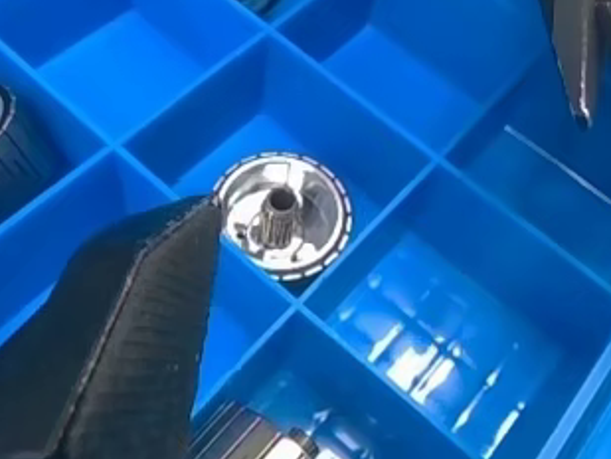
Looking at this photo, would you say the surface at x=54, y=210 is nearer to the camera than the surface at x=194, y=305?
No
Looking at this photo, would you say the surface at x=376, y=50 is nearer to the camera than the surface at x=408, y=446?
No
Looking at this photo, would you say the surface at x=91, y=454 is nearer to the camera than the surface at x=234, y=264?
Yes
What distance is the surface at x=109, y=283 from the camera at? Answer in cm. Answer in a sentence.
The range from the camera to the surface at x=109, y=283 is 7.6 centimetres.
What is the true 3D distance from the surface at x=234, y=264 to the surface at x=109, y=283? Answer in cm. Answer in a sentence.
The distance separating the surface at x=234, y=264 and the surface at x=109, y=283 is roughly 10.7 centimetres.
